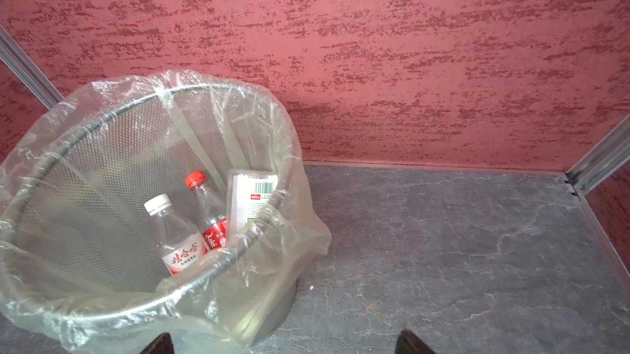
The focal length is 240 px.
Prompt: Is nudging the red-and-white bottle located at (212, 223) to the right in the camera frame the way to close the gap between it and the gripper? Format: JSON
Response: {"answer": "yes"}

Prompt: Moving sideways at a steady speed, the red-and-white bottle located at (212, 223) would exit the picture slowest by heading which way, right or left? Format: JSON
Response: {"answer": "right"}

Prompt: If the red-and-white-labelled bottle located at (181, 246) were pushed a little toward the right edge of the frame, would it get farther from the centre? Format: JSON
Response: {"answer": "no"}

